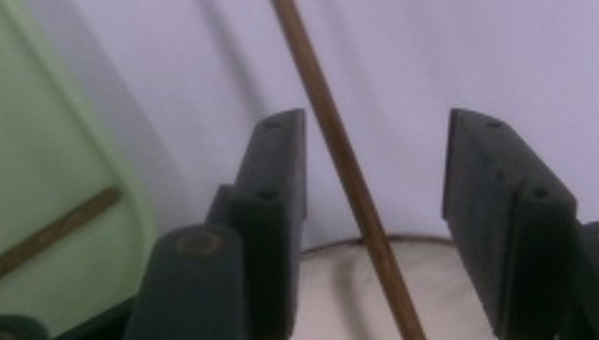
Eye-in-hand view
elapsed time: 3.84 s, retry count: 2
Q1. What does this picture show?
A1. A dark two-jawed gripper is open around a thin brown stick, with a pale surface behind it and a light green object holding another brown stick at the left.

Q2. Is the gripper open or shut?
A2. The gripper is open, with a gap between its jaws.

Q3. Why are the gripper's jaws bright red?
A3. They aren't red; they're dark grey.

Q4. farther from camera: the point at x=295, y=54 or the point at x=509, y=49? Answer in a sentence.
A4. Depth comparison of the point at x=295, y=54 and the point at x=509, y=49: the farther is the point at x=509, y=49.

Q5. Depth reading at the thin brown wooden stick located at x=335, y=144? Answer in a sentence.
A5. The thin brown wooden stick located at x=335, y=144 is at a depth of 14.8 cm.

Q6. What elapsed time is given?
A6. 3.84 s

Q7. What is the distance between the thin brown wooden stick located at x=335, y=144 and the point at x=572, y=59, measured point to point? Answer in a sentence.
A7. The segment joining the thin brown wooden stick located at x=335, y=144 and the point at x=572, y=59 has a length of 9.3 cm.

